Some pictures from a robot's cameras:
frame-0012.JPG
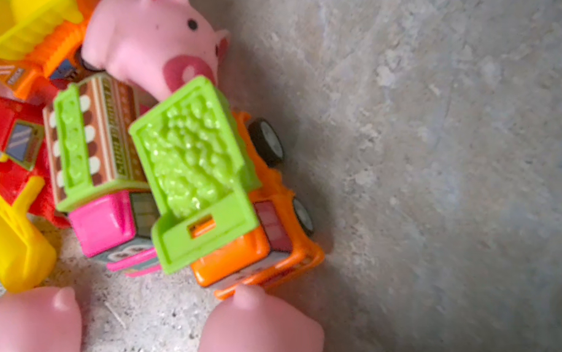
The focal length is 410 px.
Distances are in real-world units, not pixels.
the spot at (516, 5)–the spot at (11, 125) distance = 0.132 m.
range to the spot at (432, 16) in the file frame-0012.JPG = 0.105 m.
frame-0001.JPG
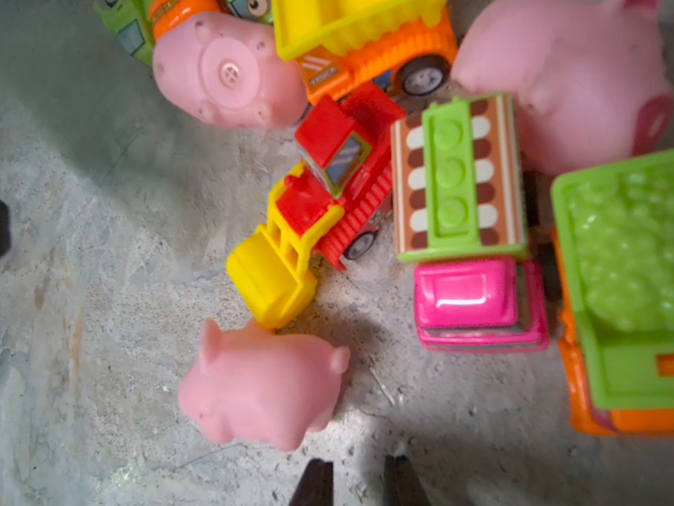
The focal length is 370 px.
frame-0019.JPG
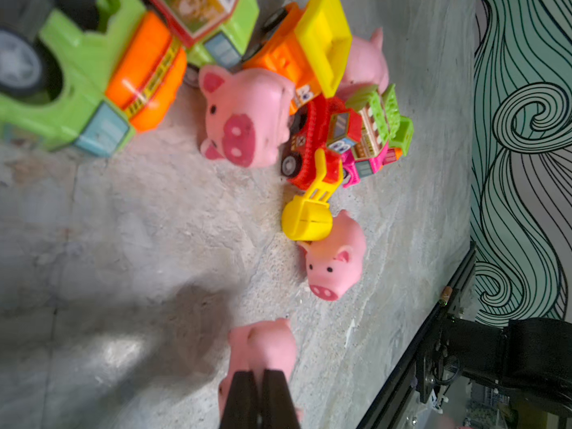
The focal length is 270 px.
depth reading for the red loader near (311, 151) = 0.141 m.
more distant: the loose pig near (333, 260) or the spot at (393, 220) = The spot at (393, 220).
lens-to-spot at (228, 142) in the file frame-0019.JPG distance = 0.090 m.
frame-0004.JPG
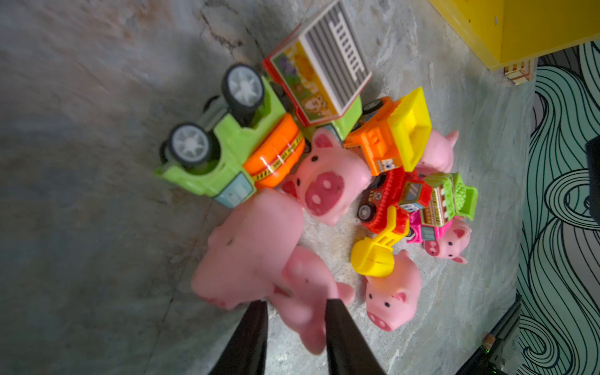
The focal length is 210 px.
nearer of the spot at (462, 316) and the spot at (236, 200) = The spot at (236, 200).
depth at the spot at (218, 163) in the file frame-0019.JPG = 0.118 m.
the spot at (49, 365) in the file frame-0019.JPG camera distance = 0.073 m.
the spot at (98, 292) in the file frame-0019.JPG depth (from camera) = 0.083 m.
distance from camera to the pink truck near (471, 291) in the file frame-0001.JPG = 0.068 m.
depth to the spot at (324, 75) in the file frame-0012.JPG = 0.113 m.
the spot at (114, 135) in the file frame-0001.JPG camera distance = 0.176 m.
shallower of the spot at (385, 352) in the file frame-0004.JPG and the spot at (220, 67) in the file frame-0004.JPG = The spot at (220, 67) in the file frame-0004.JPG.
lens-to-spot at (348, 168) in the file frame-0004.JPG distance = 0.077 m.
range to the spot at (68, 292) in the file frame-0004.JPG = 0.068 m.
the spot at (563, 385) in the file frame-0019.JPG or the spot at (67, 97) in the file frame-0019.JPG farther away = The spot at (563, 385) in the file frame-0019.JPG.
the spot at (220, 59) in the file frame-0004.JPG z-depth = 0.088 m.
